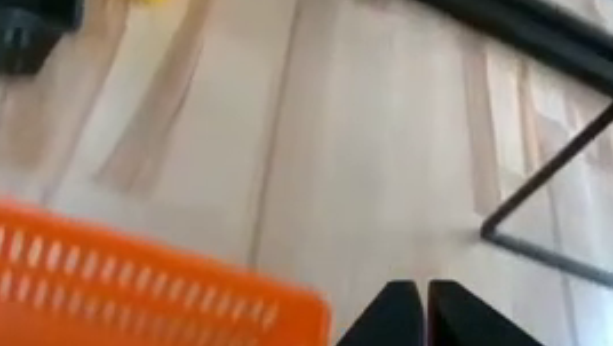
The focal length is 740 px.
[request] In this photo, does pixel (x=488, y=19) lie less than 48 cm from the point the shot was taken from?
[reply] no
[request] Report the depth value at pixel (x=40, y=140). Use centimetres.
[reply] ~38.0 cm
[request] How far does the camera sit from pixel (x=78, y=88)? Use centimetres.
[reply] ~41.0 cm
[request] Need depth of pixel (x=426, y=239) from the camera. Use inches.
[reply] ~17.8 in
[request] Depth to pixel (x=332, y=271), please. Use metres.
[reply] ~0.407 m
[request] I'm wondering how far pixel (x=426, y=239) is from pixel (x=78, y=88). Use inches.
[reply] ~8.5 in
